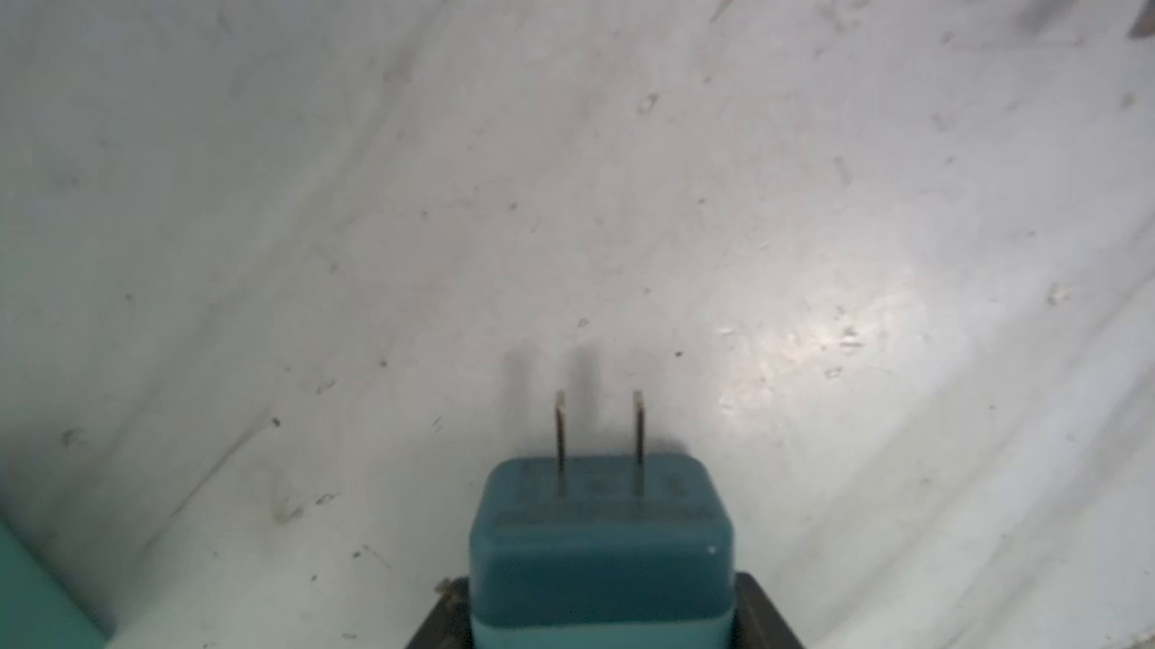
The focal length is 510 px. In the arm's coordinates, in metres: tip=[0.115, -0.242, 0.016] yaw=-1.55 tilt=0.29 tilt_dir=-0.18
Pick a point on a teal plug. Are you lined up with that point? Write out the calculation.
Teal plug: pixel (600, 560)
Going straight down, the gripper lands at: (587, 595)
Gap right in the picture ≈ 0.001 m
Gap up in the picture ≈ 0.021 m
Picture right, in the arm's axes = (cos(yaw), sin(yaw)) = (cos(-1.55), sin(-1.55)) = (0.021, -1.000)
Picture up, in the arm's axes = (-sin(yaw), cos(yaw)) = (1.000, 0.021)
Move = gap right × picture right + gap up × picture up = 0.001 × (0.021, -1.000) + 0.021 × (1.000, 0.021) = (0.021, -0.001) m
Goal = tip + move = (0.115, -0.242) + (0.021, -0.001) = (0.136, -0.243) m
Distance to move = √(0.021² + (-0.001)²) = 0.021 m
Lined up (within 0.02 m)? 0.021 ≥ 0.02, so no
